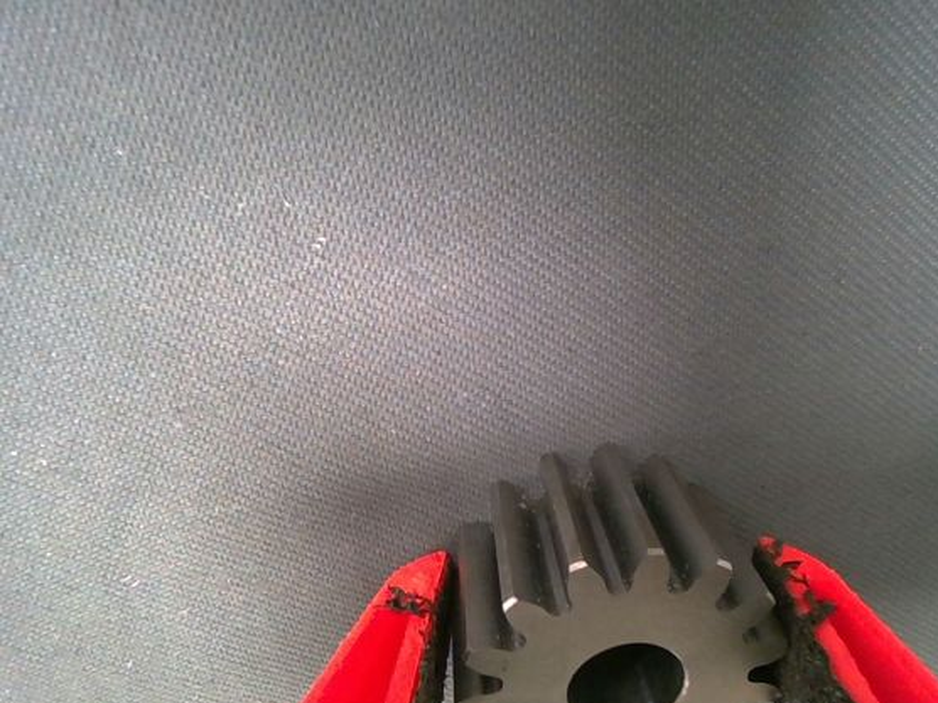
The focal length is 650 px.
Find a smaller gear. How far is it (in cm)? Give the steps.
Position in the image: (618, 665)
Edge pixels: (454, 686), (749, 553)
Size in pixels = sqrt((749 - 454)^2 + (686 - 553)^2) = 324 px
Physical size ≈ 4.0 cm
Depth = focal length * physical size / size in pixels = 650 * 4.0 / 324 = 8.0 cm
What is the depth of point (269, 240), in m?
0.081
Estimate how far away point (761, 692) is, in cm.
8.2
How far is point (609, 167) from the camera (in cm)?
8.3
